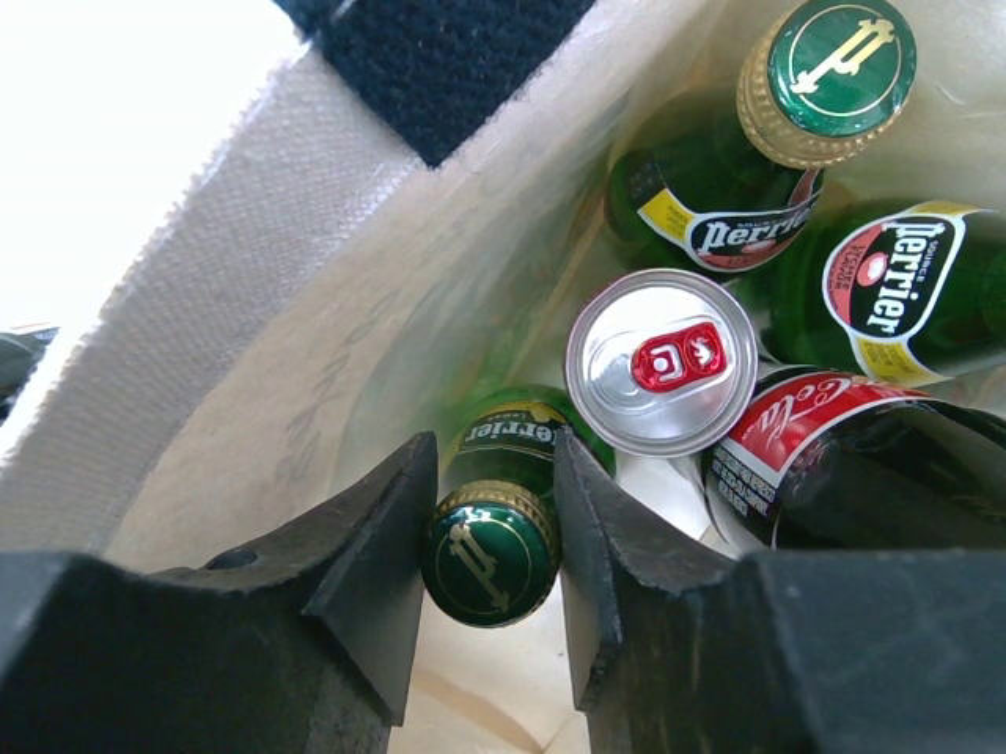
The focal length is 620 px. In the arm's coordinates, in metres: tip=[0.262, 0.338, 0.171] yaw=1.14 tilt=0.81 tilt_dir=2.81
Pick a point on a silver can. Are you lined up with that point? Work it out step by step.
Silver can: pixel (660, 362)
Where the gripper would land if lowered straight down: (492, 449)
Gap right in the image: about 0.043 m
Gap up in the image: about 0.020 m
Image right, in the arm's axes = (cos(yaw), sin(yaw)) = (cos(1.14), sin(1.14)) = (0.418, 0.909)
Image up, in the arm's axes = (-sin(yaw), cos(yaw)) = (-0.909, 0.418)
Move = gap right * image right + gap up * image up = 0.043 * (0.418, 0.909) + 0.020 * (-0.909, 0.418) = (0.000, 0.047) m
Goal = tip + move = (0.262, 0.338) + (0.000, 0.047) = (0.262, 0.385) m
Length of the move = sqrt(0.000^2 + 0.047^2) = 0.047 m
Lined up (within 0.02 m)? 0.047 >= 0.02, so no
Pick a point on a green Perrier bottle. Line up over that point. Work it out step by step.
Green Perrier bottle: pixel (491, 553)
Where the gripper would land if lowered straight down: (492, 449)
Gap right in the image: about 0.004 m
Gap up in the image: about -0.014 m
Image right, in the arm's axes = (cos(yaw), sin(yaw)) = (cos(1.14), sin(1.14)) = (0.418, 0.909)
Image up, in the arm's axes = (-sin(yaw), cos(yaw)) = (-0.909, 0.418)
Move = gap right * image right + gap up * image up = 0.004 * (0.418, 0.909) + (-0.014) * (-0.909, 0.418) = (0.014, -0.002) m
Goal = tip + move = (0.262, 0.338) + (0.014, -0.002) = (0.276, 0.336) m
Length of the move = sqrt(0.014^2 + (-0.002)^2) = 0.014 m
Lined up already (within 0.02 m)? 0.014 < 0.02, so yes
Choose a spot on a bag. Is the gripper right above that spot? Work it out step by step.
Bag: pixel (236, 299)
Where the gripper would land if lowered straight down: (492, 449)
Gap right in the image: about -0.015 m
Gap up in the image: about 0.032 m
Image right, in the arm's axes = (cos(yaw), sin(yaw)) = (cos(1.14), sin(1.14)) = (0.418, 0.909)
Image up, in the arm's axes = (-sin(yaw), cos(yaw)) = (-0.909, 0.418)
Move = gap right * image right + gap up * image up = -0.015 * (0.418, 0.909) + 0.032 * (-0.909, 0.418) = (-0.035, 0.000) m
Goal = tip + move = (0.262, 0.338) + (-0.035, 0.000) = (0.227, 0.338) m
Length of the move = sqrt((-0.035)^2 + 0.000^2) = 0.035 m
Lined up (within 0.02 m)? 0.035 >= 0.02, so no
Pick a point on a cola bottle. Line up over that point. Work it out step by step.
Cola bottle: pixel (804, 450)
Where the gripper would land if lowered straight down: (492, 449)
Gap right in the image: about 0.069 m
Gap up in the image: about 0.002 m
Image right, in the arm's axes = (cos(yaw), sin(yaw)) = (cos(1.14), sin(1.14)) = (0.418, 0.909)
Image up, in the arm's axes = (-sin(yaw), cos(yaw)) = (-0.909, 0.418)
Move = gap right * image right + gap up * image up = 0.069 * (0.418, 0.909) + 0.002 * (-0.909, 0.418) = (0.027, 0.064) m
Goal = tip + move = (0.262, 0.338) + (0.027, 0.064) = (0.289, 0.402) m
Length of the move = sqrt(0.027^2 + 0.064^2) = 0.069 m
Lined up already (within 0.02 m)? 0.069 >= 0.02, so no
